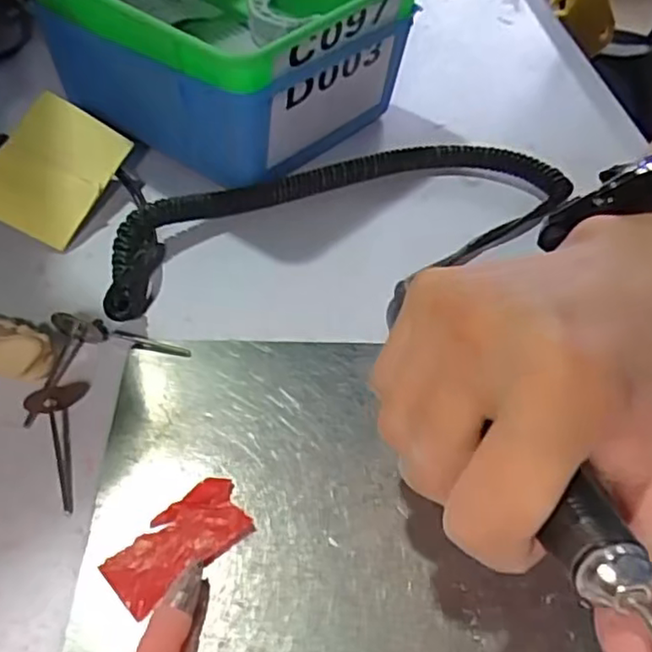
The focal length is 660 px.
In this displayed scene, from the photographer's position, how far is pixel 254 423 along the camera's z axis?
0.800ft

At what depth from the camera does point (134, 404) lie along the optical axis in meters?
0.25

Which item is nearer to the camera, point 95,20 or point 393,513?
point 393,513

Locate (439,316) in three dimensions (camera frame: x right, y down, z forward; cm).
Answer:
(3.2, -0.3, 18.8)

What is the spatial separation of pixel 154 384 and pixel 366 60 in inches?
8.35

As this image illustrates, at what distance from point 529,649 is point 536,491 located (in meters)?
0.07

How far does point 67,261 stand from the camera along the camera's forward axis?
30.3 centimetres

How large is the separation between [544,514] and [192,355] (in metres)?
0.16

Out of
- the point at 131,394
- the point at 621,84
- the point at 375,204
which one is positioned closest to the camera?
the point at 131,394

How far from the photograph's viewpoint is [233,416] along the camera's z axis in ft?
0.81

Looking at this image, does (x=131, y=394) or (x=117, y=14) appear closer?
(x=131, y=394)

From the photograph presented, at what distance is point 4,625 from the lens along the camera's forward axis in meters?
0.19

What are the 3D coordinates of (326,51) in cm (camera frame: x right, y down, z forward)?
(0.0, -13.3, 32.0)

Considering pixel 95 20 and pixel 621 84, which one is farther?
pixel 621 84

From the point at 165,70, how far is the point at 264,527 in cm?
21.3

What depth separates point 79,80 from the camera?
358mm

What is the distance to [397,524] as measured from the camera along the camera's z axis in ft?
0.72

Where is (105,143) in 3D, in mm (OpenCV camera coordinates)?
(-113, -93, 331)

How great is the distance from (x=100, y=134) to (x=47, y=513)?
200 mm

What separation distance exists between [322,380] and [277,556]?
7.4 centimetres

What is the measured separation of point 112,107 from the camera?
0.36 metres

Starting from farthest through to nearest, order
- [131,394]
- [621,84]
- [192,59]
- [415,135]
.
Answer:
[621,84]
[415,135]
[192,59]
[131,394]

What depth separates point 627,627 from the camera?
13.9cm
